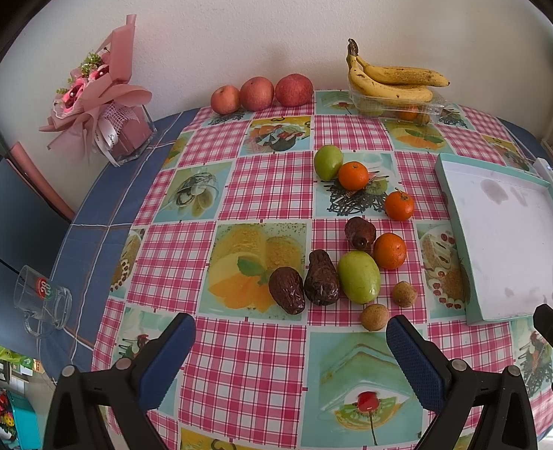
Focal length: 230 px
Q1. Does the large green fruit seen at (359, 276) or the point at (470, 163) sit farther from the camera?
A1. point at (470, 163)

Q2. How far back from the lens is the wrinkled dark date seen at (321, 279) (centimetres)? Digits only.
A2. 18.8

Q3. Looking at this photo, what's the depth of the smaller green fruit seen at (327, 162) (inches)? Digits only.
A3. 11.0

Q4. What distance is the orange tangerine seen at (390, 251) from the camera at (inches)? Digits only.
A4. 7.8

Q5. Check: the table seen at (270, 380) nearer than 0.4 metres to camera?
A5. yes

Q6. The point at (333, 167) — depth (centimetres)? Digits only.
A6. 27.8

